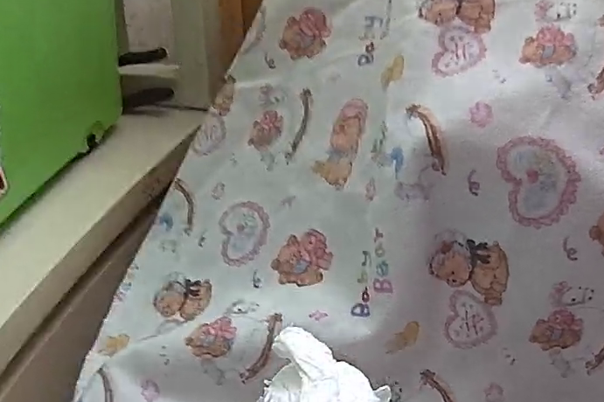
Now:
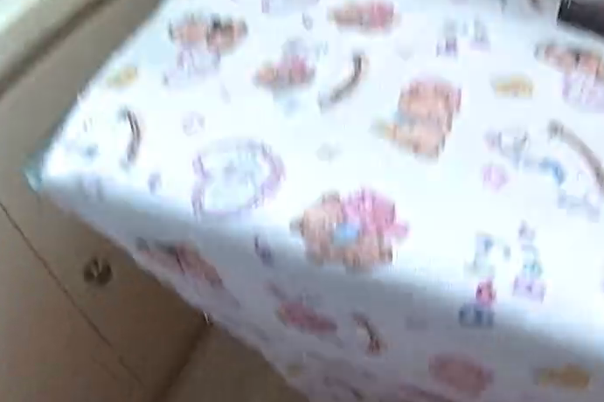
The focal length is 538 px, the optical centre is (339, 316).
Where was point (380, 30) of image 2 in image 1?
out of view
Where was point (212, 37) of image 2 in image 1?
out of view
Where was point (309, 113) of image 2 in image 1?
out of view
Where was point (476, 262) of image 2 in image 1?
out of view
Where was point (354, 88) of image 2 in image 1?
out of view
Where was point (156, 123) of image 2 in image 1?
out of view
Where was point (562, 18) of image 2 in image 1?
out of view
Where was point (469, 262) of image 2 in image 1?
out of view
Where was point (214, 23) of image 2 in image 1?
out of view
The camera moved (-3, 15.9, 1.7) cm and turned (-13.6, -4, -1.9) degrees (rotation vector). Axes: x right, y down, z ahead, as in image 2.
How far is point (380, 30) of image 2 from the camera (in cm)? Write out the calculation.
Same point in image 1: out of view, so can't triangulate
Depth by eye ≈ 21.5 cm
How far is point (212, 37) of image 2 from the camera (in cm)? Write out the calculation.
Same point in image 1: out of view, so can't triangulate
Depth by eye ≈ 21.3 cm
